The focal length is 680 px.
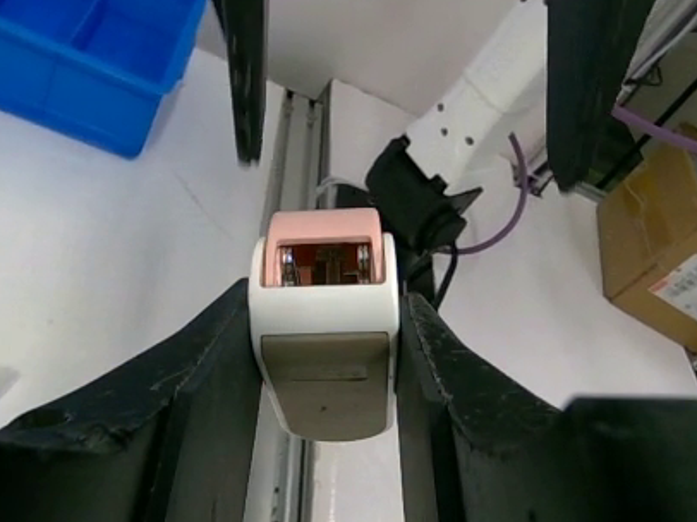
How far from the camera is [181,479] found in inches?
3.27

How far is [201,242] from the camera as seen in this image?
57.6cm

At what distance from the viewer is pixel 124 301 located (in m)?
0.503

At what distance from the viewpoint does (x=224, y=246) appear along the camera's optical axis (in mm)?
585

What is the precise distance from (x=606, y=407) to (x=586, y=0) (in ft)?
0.455

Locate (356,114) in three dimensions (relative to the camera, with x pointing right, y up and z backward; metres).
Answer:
(0.009, 0.178, -0.811)

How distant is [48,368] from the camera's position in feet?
1.455

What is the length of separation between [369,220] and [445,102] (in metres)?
0.392

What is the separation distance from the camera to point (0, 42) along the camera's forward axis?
508 mm

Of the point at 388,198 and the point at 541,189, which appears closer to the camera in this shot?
the point at 388,198

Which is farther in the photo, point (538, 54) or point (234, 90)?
point (538, 54)

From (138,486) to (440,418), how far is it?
3.4cm

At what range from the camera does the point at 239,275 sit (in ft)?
1.879

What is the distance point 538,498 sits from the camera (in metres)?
0.046

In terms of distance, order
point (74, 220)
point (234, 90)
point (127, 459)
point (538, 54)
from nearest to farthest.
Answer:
1. point (127, 459)
2. point (234, 90)
3. point (538, 54)
4. point (74, 220)

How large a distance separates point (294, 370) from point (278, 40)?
2.385 feet

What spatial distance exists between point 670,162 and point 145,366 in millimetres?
868

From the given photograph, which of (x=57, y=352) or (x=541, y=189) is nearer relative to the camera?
(x=57, y=352)

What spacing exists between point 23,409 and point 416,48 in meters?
0.590

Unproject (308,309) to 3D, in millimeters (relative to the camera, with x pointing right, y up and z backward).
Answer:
(-7, -9, -124)

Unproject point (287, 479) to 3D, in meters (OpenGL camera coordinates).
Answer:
(-0.043, -0.153, -0.481)

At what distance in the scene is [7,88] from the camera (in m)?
0.539

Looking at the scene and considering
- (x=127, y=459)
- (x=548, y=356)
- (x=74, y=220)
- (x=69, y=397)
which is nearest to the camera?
(x=127, y=459)
